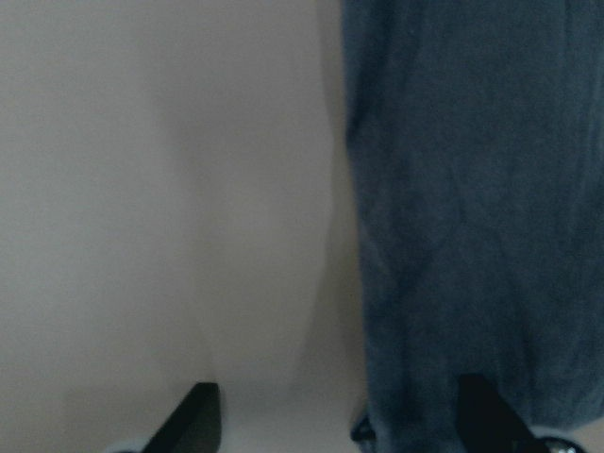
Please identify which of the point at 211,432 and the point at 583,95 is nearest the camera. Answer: Of the two, the point at 211,432 and the point at 583,95, the one nearest the camera is the point at 211,432.
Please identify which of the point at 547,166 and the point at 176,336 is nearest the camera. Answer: Of the two, the point at 547,166 and the point at 176,336, the one nearest the camera is the point at 176,336.
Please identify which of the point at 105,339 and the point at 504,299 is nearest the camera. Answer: Of the two, the point at 105,339 and the point at 504,299, the one nearest the camera is the point at 105,339.
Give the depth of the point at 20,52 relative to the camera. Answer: From the viewpoint of this photo, the point at 20,52 is 139 millimeters away.
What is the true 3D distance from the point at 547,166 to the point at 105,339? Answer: The distance of the point at 547,166 from the point at 105,339 is about 164 millimeters.
